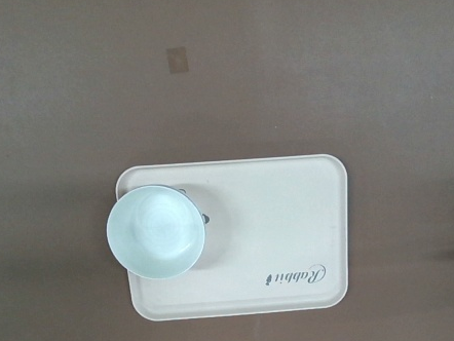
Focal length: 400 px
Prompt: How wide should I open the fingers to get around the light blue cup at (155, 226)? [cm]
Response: approximately 11.8 centimetres

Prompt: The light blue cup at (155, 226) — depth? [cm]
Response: approximately 52.3 centimetres

